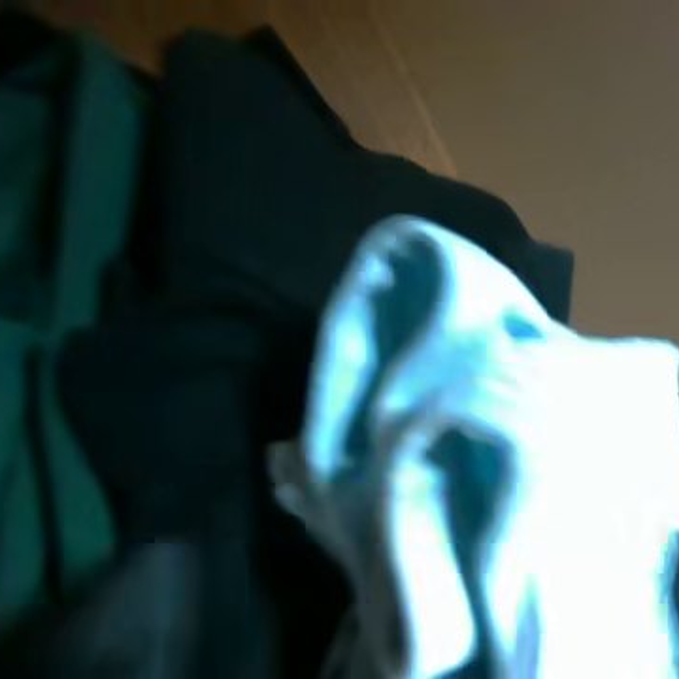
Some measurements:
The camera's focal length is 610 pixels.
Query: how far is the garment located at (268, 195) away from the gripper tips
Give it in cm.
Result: 9.7
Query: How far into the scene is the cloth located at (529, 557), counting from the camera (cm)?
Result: 8.3
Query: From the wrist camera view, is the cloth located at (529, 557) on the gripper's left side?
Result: no
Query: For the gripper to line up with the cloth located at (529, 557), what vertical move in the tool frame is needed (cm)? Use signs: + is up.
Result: +0.9
